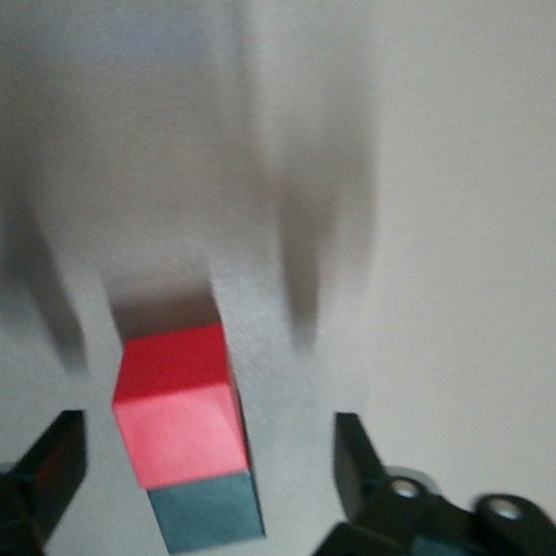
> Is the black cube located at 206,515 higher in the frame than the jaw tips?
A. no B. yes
A. no
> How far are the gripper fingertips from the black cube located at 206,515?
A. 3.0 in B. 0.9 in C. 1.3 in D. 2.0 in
B. 0.9 in
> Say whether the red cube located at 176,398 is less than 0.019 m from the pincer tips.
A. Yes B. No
B. No
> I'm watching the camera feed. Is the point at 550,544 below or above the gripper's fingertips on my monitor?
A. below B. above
A. below
